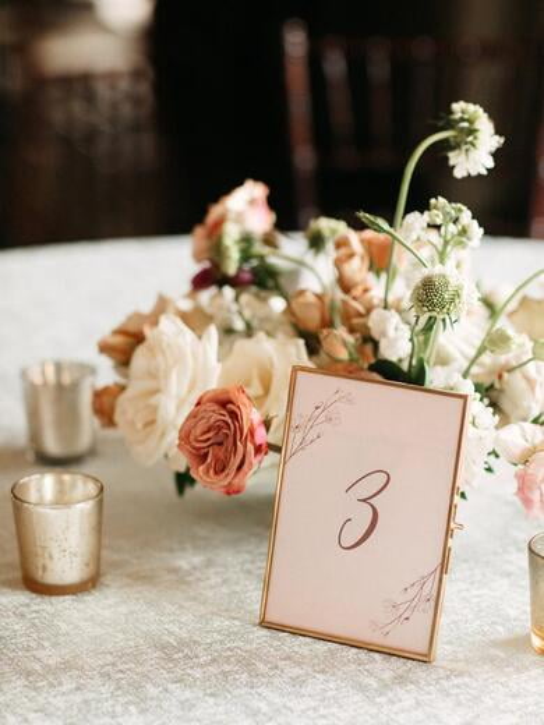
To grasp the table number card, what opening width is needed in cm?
Roughly 10.2 cm.
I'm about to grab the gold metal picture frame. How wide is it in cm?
It measures about 10.4 cm.
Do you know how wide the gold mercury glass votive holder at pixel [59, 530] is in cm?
Best guess: 5.1 cm.
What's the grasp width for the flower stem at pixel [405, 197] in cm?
0.5 cm
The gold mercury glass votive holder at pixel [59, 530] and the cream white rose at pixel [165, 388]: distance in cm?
My estimate is 11.7 cm.
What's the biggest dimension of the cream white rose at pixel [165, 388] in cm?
My estimate is 9.0 cm.
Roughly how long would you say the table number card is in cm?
It's about 15.2 cm long.
